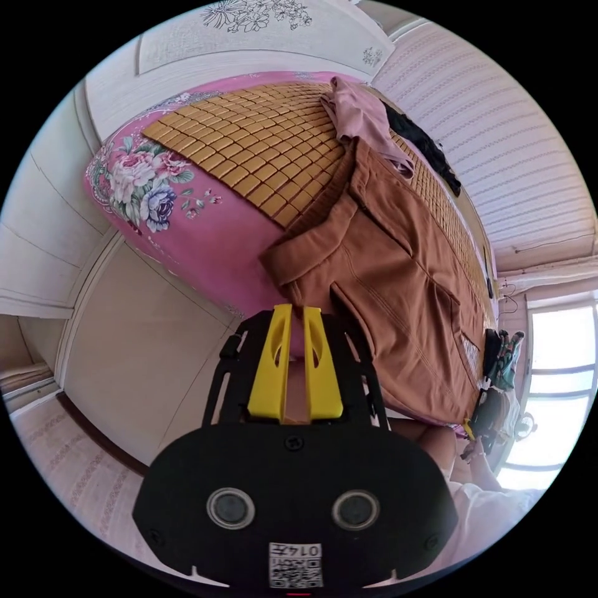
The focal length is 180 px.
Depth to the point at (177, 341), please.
Roughly 62.8 centimeters
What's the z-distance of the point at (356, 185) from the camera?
Roughly 28.5 centimeters
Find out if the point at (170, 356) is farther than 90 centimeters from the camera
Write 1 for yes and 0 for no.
0
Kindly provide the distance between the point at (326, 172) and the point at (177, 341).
Roughly 79.1 centimeters
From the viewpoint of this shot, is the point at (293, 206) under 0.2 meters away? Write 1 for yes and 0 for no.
0
